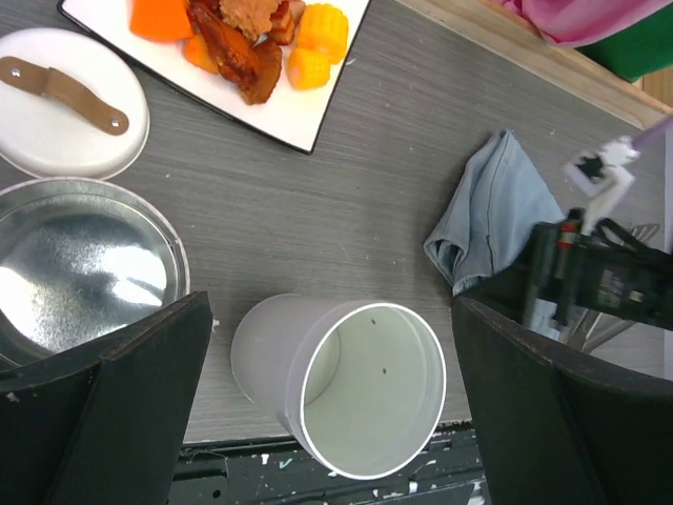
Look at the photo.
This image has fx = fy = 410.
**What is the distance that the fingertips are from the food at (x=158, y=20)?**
about 290mm

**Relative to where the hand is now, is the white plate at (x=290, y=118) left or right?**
left

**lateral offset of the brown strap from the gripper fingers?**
185mm left

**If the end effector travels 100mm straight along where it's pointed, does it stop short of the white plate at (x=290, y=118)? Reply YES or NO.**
YES

